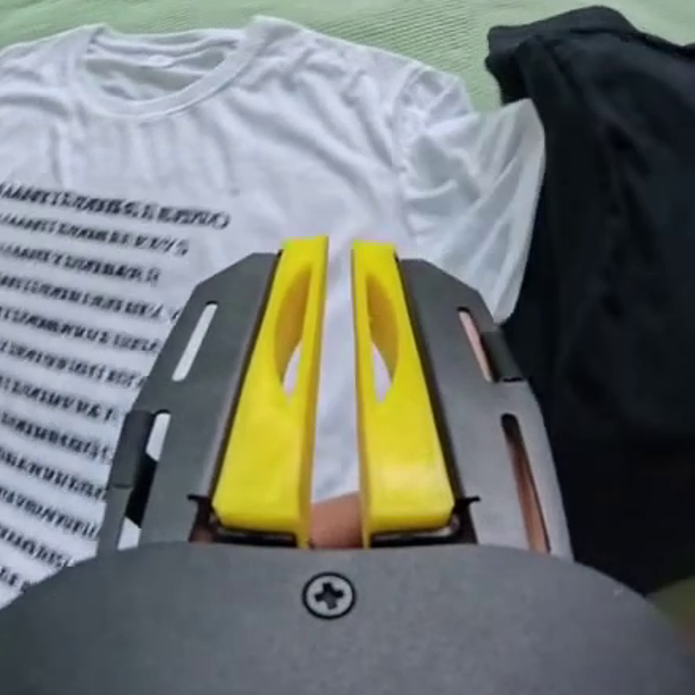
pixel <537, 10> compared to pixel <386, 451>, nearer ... Pixel <386, 451>.
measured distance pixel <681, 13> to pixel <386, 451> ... 0.761 metres.
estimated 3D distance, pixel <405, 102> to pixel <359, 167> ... 0.080 metres.
